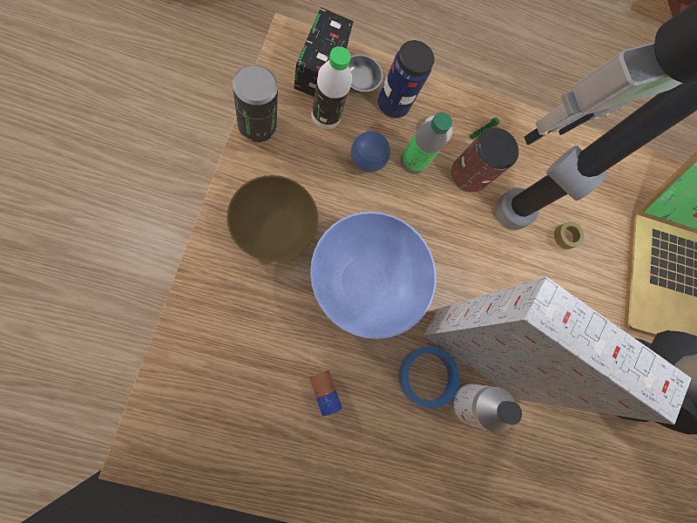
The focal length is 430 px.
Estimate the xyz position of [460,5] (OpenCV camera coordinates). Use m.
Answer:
(0.529, -1.208, 2.042)

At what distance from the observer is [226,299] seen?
0.680 meters

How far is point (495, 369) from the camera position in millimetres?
648

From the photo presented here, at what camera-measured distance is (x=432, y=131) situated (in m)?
0.671

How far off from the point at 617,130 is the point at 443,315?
13.76 inches

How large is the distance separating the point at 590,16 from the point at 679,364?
86.48 inches

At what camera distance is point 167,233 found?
61.87 inches

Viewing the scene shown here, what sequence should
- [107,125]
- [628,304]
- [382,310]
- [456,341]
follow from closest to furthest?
1. [456,341]
2. [382,310]
3. [628,304]
4. [107,125]

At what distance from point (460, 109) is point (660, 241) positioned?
466 mm

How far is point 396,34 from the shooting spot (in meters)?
1.941

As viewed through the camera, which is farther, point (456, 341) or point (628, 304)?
point (628, 304)

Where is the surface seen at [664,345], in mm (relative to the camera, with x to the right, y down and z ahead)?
(493, 131, 675)

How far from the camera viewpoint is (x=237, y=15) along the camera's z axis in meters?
1.818

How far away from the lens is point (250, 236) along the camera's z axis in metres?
0.701

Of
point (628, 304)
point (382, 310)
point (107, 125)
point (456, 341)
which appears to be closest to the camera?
point (456, 341)

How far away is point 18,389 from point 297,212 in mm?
1271

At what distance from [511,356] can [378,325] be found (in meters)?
0.209

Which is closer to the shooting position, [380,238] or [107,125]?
[380,238]

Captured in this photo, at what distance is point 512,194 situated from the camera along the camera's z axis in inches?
30.50

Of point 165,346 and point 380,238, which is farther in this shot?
point 380,238

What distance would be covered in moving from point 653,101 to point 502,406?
0.424 m

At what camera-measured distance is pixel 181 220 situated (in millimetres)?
1590

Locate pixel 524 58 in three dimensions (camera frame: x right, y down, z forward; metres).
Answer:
(0.834, -0.957, 2.042)
